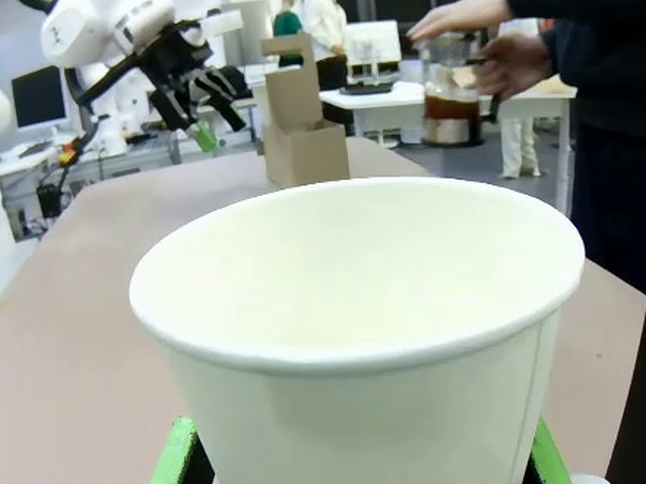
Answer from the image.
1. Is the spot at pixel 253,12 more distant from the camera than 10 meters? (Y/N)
N.
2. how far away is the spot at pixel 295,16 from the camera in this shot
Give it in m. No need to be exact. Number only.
4.62
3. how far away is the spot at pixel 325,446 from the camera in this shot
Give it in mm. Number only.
71
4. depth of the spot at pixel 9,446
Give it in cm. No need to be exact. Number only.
29
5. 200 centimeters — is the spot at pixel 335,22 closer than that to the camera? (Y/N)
N.
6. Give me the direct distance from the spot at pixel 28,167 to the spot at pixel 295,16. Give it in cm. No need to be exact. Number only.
320
